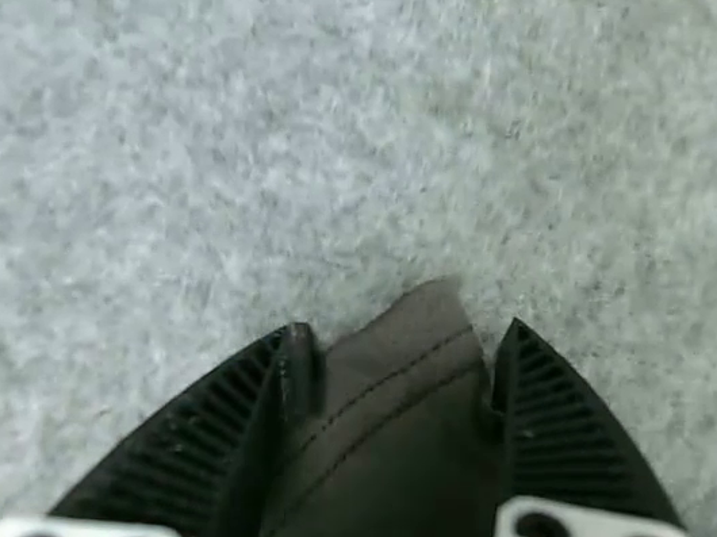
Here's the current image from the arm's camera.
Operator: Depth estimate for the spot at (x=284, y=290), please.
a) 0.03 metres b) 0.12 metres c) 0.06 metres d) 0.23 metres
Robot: b) 0.12 metres
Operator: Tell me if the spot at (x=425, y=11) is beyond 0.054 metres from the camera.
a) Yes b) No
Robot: a) Yes
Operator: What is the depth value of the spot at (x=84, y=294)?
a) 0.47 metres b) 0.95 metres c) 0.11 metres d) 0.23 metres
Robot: c) 0.11 metres
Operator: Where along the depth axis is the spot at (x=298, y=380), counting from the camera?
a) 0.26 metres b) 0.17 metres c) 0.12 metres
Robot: c) 0.12 metres
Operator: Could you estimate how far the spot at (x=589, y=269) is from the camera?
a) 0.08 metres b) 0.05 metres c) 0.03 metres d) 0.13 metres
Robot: d) 0.13 metres
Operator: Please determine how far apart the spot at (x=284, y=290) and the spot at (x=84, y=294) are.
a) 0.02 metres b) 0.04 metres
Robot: b) 0.04 metres
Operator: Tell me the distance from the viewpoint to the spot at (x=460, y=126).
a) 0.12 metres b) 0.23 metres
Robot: a) 0.12 metres
